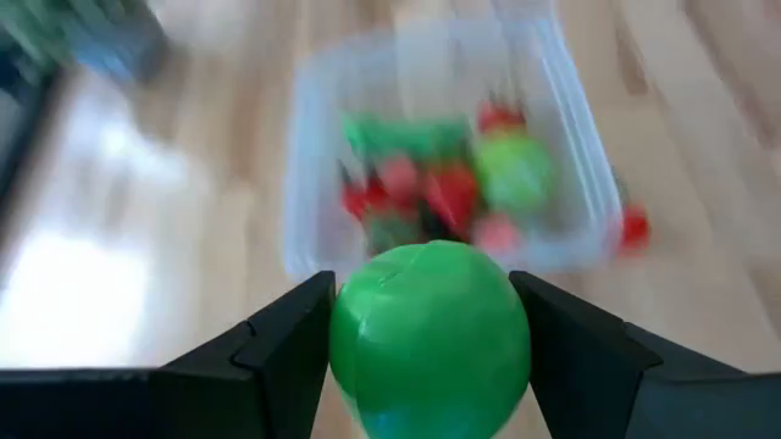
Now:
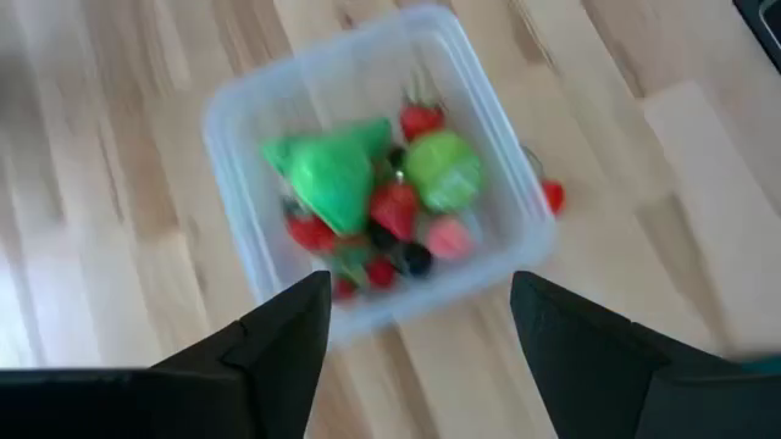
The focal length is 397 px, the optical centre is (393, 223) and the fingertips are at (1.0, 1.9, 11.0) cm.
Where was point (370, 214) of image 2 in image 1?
[423, 192]
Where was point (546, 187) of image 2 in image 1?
[628, 215]
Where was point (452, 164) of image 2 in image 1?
[522, 162]
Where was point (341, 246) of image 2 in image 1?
[383, 213]
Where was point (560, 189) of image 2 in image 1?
[645, 222]
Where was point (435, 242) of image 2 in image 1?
[485, 237]
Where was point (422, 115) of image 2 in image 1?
[500, 109]
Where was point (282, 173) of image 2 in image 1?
[353, 148]
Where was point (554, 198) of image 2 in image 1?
[636, 229]
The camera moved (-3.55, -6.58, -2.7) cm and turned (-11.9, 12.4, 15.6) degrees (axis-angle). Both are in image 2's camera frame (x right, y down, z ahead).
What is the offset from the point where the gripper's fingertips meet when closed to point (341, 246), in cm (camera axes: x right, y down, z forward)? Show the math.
In image 1: (383, 213)
Lens distortion: small
Corrected for the turn = (383, 213) rotated by (11.9, -12.4, -15.6) degrees = (280, 143)
Shift in y = 143 − 246 = -103 px
Pixels from centre = 143 − 223 = -80 px
Depth = (focal length × move down − pixels from centre × move ahead) ÷ shift = (397 × (-6.58) − (-80) × (-2.7)) ÷ (-103) = (-2612.26 − 216) ÷ (-103) = -2828.26 ÷ (-103) = 27.5 cm
Right of the camera = (x − centre x) × depth ÷ focal length = (341 − 393) × 27.5 ÷ 397 = -3.6 cm
Down from the camera = (y − centre y) × depth ÷ focal length = (246 − 223) × 27.5 ÷ 397 = 1.6 cm
From the fingertips = (right, down, depth) − fingertips = (-3.6, 1.6, 27.5) − (1.0, 1.9, 11.0) = (-4.6, -0.3, 16.5) cm
Would closing now pinch that exact spot? no
